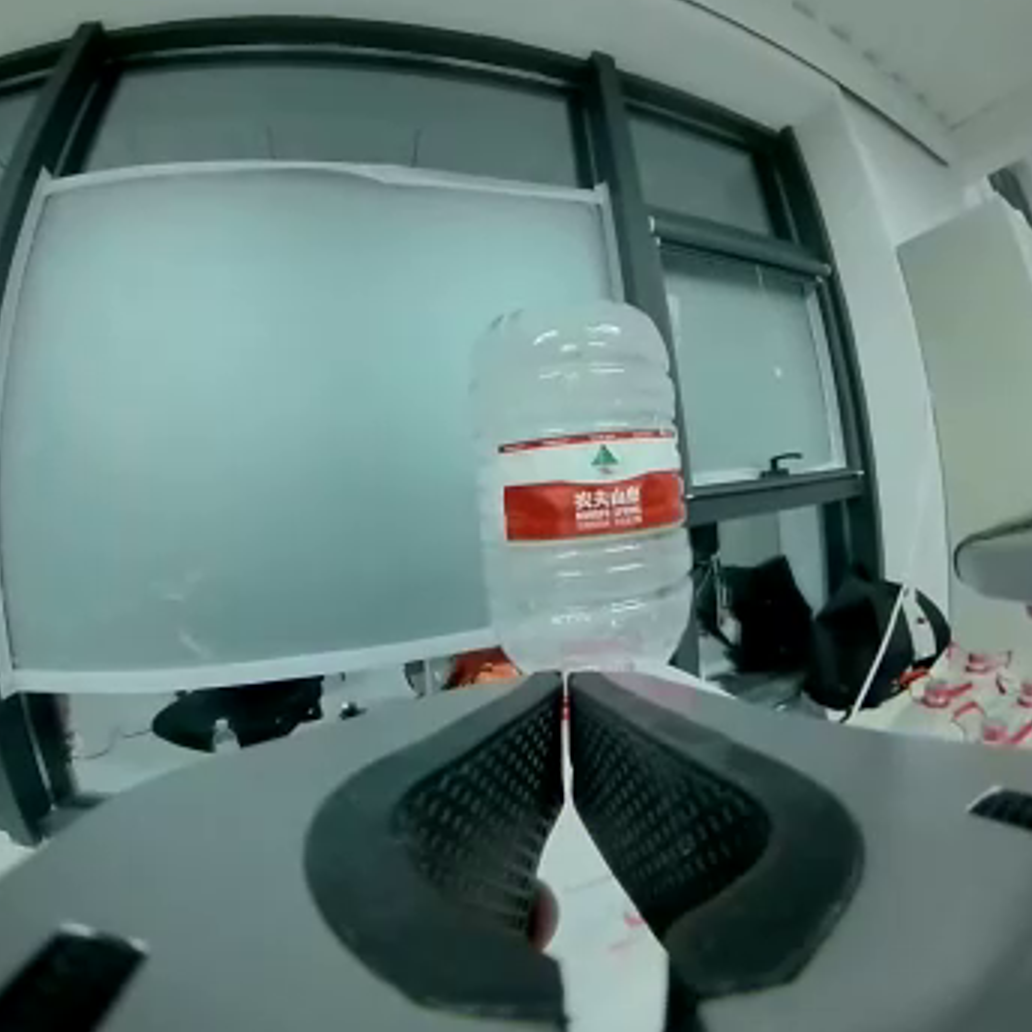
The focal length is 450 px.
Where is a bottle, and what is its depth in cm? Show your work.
Pixel: (574, 409)
Opposite edges: (482, 494), (683, 481)
Span in pixels = sqrt((683 - 482)^2 + (494 - 481)^2) = 201 px
Actual span: about 21.1 cm
Depth = focal length * actual span / span in pixels = 450 * 21.1 / 201 = 47.2 cm
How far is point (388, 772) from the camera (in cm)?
6.4
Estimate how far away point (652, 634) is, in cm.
44.5
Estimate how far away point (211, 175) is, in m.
0.83
